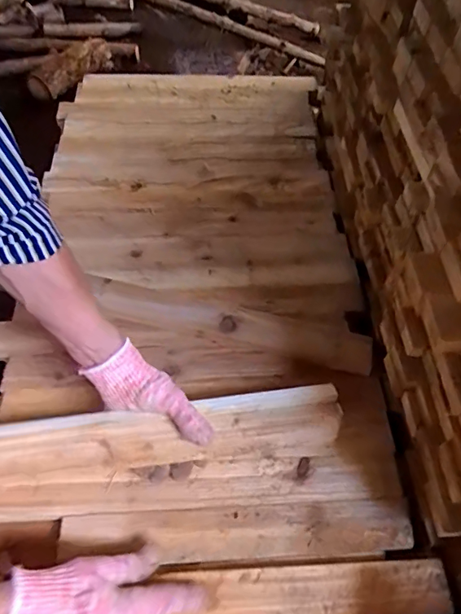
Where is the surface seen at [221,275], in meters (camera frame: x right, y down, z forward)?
(-0.013, -0.048, 0.743)

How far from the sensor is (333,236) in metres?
0.797

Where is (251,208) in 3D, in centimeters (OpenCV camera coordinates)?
(3.6, -17.0, 83.0)

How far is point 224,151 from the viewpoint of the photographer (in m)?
0.916

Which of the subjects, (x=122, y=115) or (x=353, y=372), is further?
(x=122, y=115)

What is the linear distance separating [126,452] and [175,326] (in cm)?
20.3

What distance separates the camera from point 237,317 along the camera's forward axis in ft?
2.220

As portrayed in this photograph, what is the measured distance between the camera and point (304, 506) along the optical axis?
21.53 inches

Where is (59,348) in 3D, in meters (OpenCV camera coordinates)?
(-0.233, 0.056, 0.659)

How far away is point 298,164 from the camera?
0.899 m

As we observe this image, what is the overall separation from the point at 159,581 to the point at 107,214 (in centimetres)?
54.4

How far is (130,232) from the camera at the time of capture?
77.7cm

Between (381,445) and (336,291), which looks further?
(336,291)

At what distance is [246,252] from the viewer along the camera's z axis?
773 mm

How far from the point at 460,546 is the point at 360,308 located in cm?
33.1

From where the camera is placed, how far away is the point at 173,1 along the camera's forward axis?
6.865ft

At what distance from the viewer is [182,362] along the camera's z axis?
65.7cm

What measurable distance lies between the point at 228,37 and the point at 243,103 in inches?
50.62

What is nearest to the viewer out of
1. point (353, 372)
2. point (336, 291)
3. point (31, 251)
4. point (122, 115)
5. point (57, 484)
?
point (31, 251)

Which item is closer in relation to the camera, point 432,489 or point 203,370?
point 432,489

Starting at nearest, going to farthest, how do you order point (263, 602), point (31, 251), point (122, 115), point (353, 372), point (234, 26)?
point (31, 251)
point (263, 602)
point (353, 372)
point (122, 115)
point (234, 26)

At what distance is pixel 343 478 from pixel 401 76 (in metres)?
0.470

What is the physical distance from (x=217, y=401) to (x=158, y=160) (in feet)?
1.719
